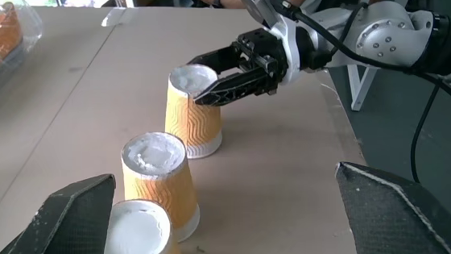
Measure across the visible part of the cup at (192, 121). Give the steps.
Physical size ≈ 9.7 cm
Edge pixels: (189, 64), (195, 158)
Size in pixels = √((195 − 189)² + (158 − 64)²) = 94 px
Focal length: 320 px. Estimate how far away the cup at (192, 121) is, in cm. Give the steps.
Distance = focal length × physical size ÷ size in pixels = 320 × 9.7 ÷ 94 = 33.0 cm
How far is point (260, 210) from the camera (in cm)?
30.3
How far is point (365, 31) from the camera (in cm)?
30.2
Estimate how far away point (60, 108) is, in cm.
42.7
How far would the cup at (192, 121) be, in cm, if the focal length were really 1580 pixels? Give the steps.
Distance = focal length × physical size ÷ size in pixels = 1580 × 9.7 ÷ 94 = 163.0 cm
